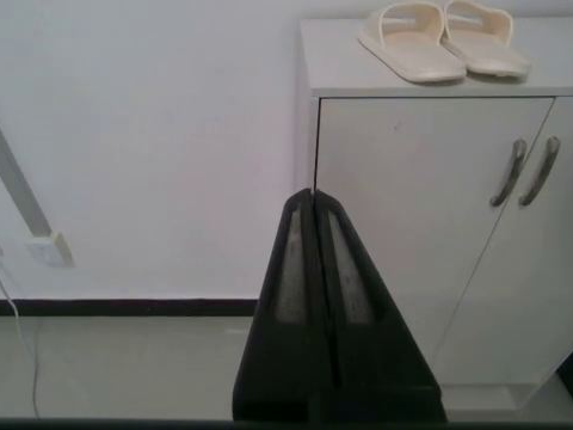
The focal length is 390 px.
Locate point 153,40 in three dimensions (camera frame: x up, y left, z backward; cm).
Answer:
(26.4, 20.1, -58.2)

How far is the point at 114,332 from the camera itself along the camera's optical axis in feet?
3.08

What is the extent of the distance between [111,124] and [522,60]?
598 mm

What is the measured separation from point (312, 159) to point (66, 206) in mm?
591

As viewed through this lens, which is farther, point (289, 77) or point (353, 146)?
point (289, 77)

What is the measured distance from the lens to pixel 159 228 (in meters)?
0.80

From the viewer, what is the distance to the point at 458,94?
0.37m

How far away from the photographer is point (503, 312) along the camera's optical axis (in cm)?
60.1

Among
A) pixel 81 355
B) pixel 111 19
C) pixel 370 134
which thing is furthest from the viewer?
pixel 81 355

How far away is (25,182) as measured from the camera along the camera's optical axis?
72.0cm

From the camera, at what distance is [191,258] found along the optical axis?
2.829ft

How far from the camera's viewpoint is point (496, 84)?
37.5 cm

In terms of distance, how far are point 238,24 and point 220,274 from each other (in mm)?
535

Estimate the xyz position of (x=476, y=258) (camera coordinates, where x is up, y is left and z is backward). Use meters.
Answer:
(-0.058, -0.254, -0.521)

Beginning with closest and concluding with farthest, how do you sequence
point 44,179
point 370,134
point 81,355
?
point 370,134 → point 44,179 → point 81,355

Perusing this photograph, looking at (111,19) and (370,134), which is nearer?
(370,134)

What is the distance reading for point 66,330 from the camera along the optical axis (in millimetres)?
937

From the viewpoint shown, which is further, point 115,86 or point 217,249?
point 217,249

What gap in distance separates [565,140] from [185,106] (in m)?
0.53

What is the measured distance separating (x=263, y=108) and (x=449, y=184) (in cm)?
33.8

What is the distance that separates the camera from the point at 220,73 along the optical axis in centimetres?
61.5

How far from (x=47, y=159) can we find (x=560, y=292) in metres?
0.88

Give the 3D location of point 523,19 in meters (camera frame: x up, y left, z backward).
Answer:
(0.290, -0.352, -0.580)
